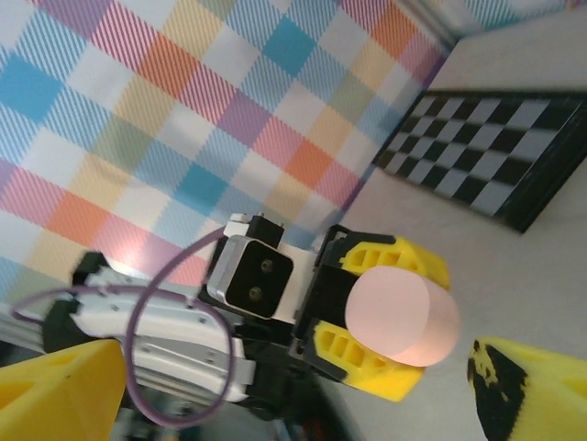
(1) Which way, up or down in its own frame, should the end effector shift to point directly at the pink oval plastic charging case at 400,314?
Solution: down
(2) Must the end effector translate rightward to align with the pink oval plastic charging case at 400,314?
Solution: yes
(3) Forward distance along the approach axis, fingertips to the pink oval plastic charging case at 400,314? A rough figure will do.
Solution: around 0.05 meters
